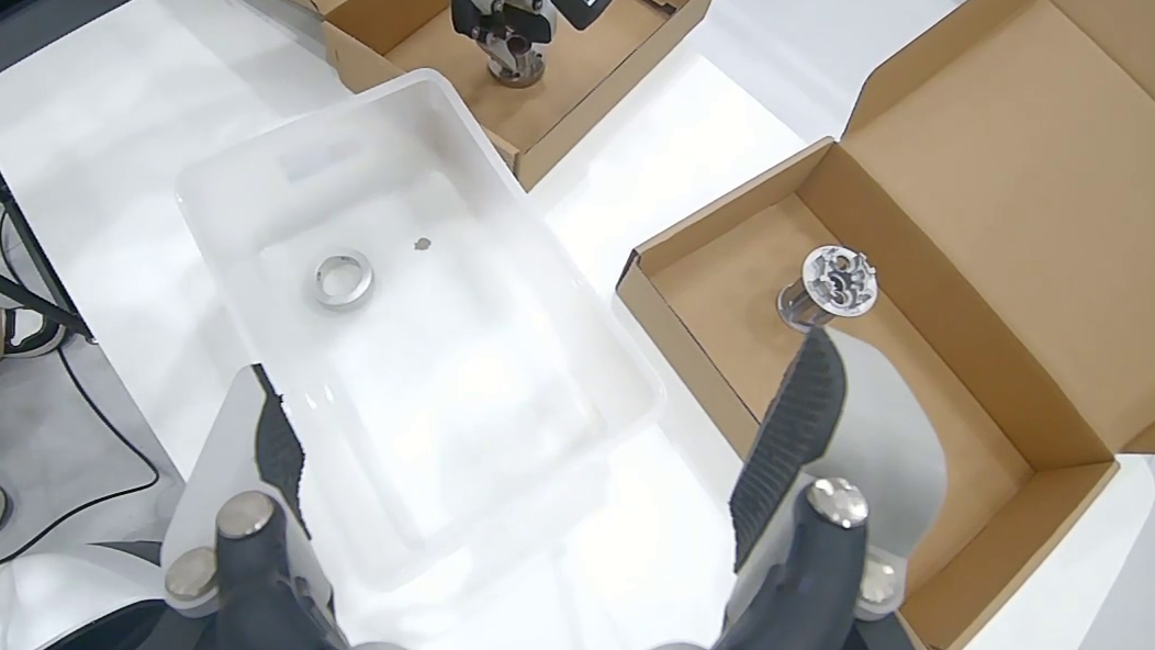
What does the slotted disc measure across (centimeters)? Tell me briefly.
Approximately 5.3 cm.
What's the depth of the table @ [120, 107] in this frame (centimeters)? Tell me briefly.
Maybe 46.0 cm.
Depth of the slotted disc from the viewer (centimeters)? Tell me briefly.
Its depth is about 39.2 cm.
